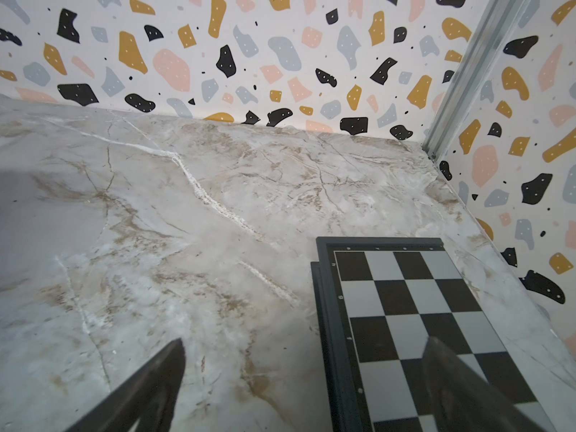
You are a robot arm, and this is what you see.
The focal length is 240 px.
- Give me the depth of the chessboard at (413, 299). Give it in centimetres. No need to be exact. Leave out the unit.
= 18
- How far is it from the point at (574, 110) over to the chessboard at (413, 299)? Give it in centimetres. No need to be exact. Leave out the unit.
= 31
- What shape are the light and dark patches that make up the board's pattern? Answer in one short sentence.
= The patches are squares.
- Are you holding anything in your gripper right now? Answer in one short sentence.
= No, my gripper doesn't appear to be holding anything.
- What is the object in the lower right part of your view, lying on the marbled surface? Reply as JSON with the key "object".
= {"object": "chessboard"}
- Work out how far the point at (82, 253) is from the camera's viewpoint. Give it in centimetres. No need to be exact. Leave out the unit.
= 23
